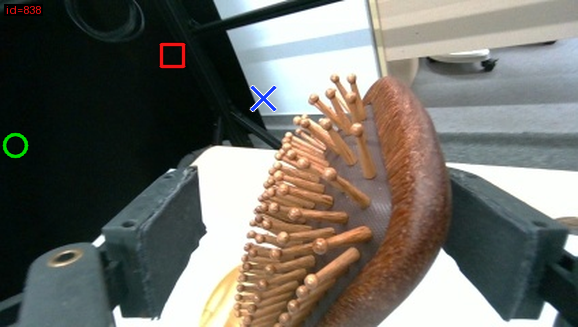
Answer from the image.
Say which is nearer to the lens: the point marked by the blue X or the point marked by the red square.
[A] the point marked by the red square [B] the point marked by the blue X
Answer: [A] the point marked by the red square
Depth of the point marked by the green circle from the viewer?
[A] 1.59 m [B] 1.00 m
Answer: [B] 1.00 m
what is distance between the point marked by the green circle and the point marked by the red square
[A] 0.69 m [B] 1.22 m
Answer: [A] 0.69 m
